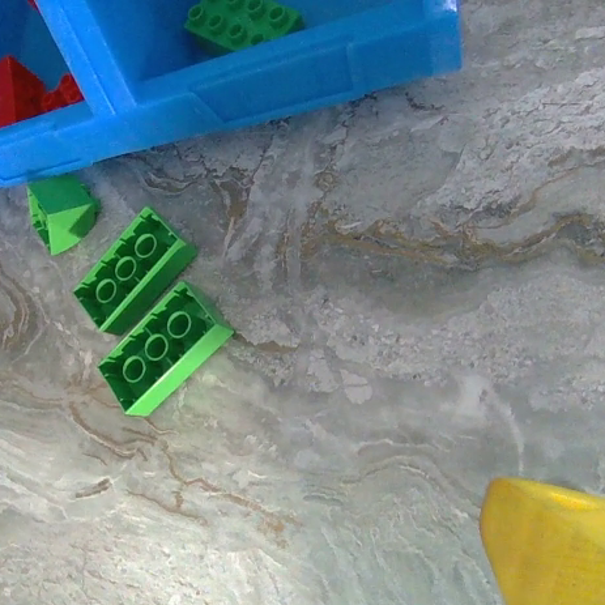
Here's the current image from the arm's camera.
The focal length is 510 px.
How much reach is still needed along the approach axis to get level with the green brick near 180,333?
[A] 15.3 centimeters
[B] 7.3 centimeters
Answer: [A]
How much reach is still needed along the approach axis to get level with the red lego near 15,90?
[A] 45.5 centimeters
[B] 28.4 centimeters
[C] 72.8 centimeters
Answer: [B]
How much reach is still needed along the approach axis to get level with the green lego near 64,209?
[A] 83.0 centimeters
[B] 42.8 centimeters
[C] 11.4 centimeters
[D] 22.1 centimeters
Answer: [D]
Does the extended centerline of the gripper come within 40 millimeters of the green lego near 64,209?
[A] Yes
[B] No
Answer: [B]
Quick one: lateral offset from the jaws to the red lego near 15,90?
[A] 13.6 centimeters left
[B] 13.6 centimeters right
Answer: [A]
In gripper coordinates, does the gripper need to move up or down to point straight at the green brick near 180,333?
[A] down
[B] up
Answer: [A]
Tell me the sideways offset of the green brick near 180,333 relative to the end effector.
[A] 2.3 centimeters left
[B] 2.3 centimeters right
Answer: [A]
